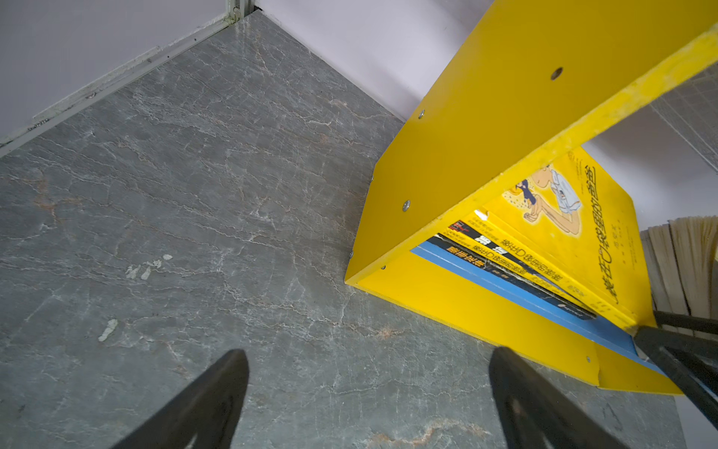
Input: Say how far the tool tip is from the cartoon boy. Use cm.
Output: 21.6 centimeters.
